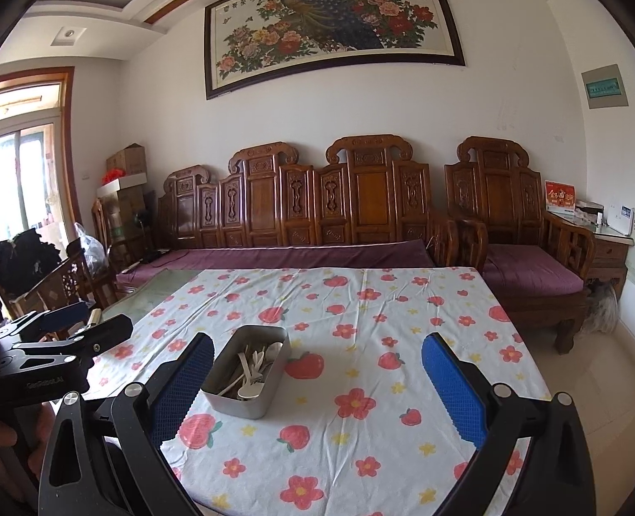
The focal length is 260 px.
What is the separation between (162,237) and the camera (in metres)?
1.932

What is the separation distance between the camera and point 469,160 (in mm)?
1269

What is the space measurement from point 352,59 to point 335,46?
156mm

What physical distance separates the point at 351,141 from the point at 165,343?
4.599 feet

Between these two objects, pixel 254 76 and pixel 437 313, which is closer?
pixel 437 313

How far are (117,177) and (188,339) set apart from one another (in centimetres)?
188.6

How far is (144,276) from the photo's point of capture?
137.6 cm

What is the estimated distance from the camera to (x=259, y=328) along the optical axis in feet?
1.800

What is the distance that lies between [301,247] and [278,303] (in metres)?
0.856

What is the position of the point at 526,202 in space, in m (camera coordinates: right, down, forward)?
(1.296, -0.358, 1.176)

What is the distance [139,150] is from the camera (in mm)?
1795

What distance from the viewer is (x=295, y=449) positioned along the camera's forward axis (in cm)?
30.8

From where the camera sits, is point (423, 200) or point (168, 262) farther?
point (168, 262)

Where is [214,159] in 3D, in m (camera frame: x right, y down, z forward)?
(-0.767, -0.737, 1.718)

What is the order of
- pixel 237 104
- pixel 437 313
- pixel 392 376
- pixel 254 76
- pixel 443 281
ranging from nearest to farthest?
pixel 392 376 < pixel 437 313 < pixel 443 281 < pixel 254 76 < pixel 237 104

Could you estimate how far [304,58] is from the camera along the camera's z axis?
4.290ft

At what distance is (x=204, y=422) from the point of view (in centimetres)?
35.4

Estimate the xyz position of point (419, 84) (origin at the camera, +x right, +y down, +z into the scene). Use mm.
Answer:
(620, -1072, 1223)

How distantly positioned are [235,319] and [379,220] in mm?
1061

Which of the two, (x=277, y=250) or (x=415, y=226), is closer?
(x=415, y=226)

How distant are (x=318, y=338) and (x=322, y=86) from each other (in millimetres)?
1512

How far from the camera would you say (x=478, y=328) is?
508mm

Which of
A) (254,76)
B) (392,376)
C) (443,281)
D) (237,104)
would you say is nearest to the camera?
(392,376)
